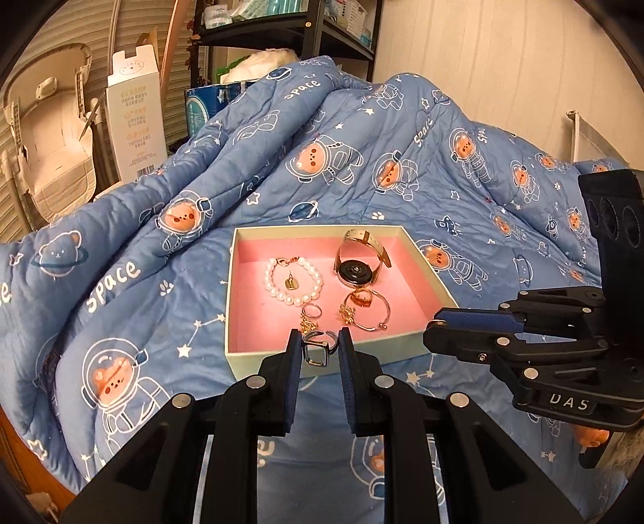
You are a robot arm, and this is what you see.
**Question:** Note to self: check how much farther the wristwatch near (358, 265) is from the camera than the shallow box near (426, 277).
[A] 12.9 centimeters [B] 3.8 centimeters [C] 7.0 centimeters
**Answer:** B

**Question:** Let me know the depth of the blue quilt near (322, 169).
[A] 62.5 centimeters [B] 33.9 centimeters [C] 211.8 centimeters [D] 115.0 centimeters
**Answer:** B

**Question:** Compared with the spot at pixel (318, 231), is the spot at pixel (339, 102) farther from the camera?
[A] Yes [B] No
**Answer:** A

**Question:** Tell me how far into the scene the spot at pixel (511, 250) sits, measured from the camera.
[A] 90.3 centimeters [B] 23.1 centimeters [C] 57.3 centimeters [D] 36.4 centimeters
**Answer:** D

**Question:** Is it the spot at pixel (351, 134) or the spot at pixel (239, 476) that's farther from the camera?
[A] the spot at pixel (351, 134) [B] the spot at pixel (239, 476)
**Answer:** A

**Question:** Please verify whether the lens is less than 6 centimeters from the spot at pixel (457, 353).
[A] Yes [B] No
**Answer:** B

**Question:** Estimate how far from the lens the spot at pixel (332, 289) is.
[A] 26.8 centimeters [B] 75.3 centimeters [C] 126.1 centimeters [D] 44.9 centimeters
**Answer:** A

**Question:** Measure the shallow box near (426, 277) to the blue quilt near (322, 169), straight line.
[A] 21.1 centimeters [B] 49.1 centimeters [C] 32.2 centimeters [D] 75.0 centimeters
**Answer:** A

